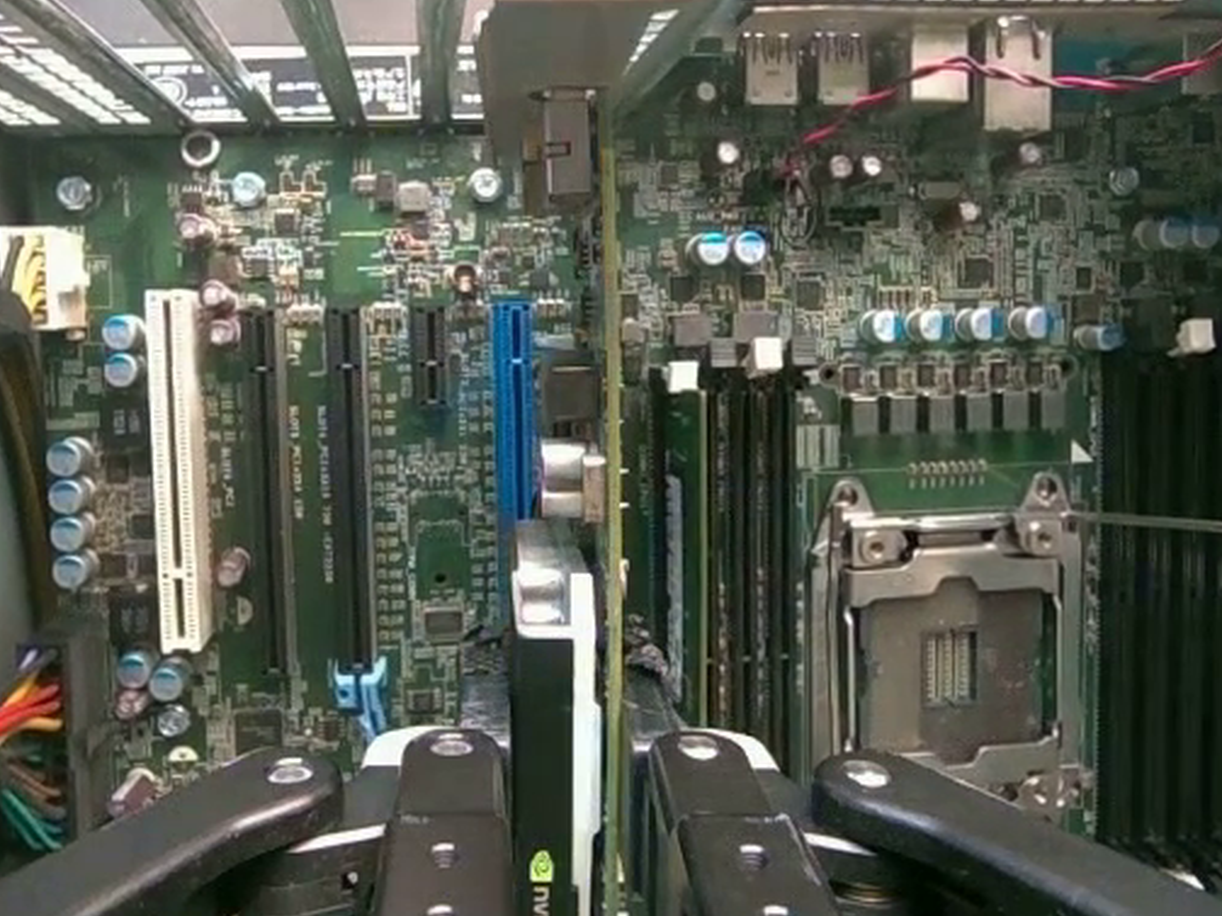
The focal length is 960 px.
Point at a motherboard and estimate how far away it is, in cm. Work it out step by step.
Location: (321, 372)
Opposite edges: (46, 402), (1102, 452)
Apparent size = sqrt((1102 - 46)^2 + (452 - 402)^2) = 1057 px
True size: about 27.5 cm
Distance from the camera = focal length * true size / apparent size = 960 * 27.5 / 1057 = 25.0 cm
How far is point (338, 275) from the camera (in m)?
0.239
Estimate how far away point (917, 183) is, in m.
0.248
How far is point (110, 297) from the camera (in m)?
0.234
